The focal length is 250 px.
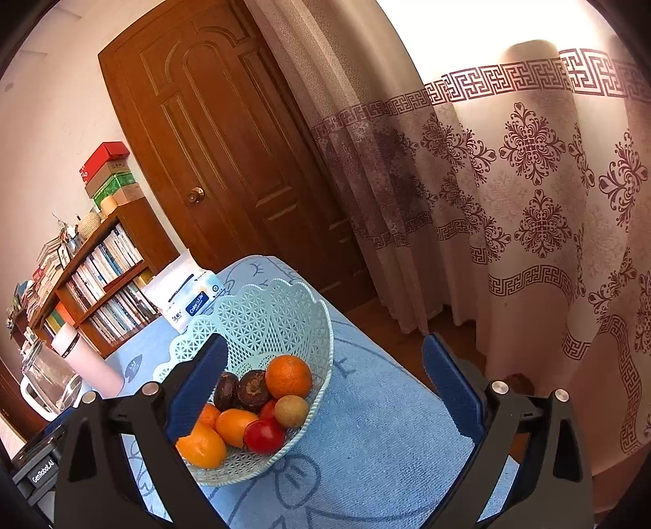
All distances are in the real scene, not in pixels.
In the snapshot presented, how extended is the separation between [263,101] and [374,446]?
1.175 meters

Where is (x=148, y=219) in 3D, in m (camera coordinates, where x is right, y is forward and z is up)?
(-0.807, 0.940, 0.216)

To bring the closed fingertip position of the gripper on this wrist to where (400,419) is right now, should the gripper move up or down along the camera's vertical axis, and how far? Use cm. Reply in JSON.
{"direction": "down", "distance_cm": 7.0}

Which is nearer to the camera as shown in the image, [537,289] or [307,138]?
[537,289]

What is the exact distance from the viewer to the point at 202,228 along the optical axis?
42.89 inches

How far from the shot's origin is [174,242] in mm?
1089

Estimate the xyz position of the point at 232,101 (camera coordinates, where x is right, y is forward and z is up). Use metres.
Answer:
(-0.398, 0.874, 0.724)

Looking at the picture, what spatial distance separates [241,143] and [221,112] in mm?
181

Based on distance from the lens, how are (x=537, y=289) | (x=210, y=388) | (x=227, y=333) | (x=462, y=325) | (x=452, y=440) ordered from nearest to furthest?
(x=210, y=388) → (x=452, y=440) → (x=227, y=333) → (x=537, y=289) → (x=462, y=325)

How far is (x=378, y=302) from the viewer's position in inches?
50.72

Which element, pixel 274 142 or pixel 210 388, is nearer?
pixel 210 388

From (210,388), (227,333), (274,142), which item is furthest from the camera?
(274,142)

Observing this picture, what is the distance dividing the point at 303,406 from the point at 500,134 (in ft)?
1.446

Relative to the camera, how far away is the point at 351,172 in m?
0.714

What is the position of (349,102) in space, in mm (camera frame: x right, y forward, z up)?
(71, 565, 439)

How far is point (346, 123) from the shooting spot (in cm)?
62.1

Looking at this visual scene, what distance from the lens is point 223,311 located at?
281mm

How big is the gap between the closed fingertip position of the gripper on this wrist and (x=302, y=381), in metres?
0.070

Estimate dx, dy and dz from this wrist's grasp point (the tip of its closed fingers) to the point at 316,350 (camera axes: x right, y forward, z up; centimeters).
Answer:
(-0.7, 8.2, -3.7)

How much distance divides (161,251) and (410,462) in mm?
1179

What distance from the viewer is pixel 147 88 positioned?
734 mm

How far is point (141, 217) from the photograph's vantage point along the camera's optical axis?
0.890m

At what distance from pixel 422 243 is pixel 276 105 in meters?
0.837

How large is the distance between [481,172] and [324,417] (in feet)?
1.366

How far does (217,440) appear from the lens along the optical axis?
0.142 metres

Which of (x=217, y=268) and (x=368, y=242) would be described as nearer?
(x=368, y=242)

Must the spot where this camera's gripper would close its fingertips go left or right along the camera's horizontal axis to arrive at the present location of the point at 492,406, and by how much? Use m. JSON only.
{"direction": "right", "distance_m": 0.054}
